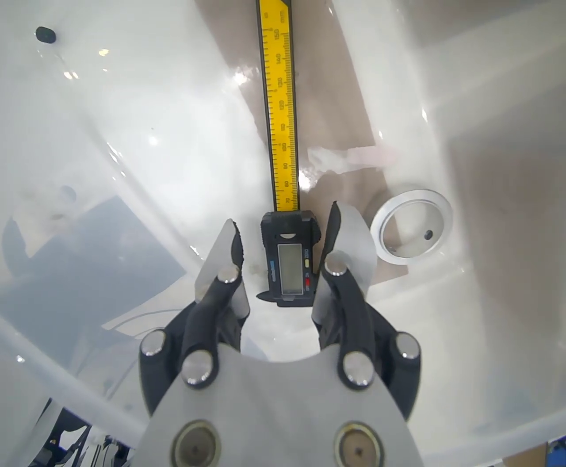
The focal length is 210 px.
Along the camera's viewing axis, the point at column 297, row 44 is 99 mm out.
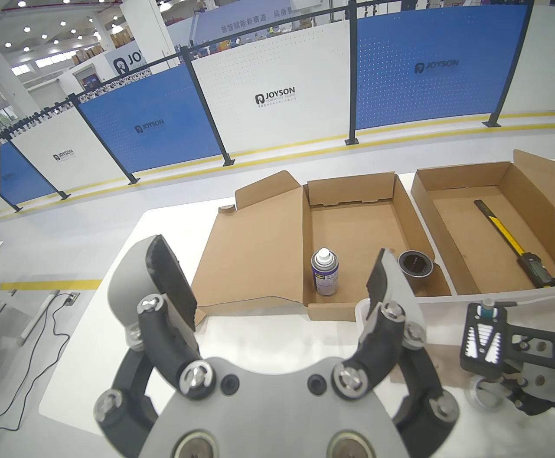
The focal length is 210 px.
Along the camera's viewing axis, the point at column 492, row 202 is 437 mm out.
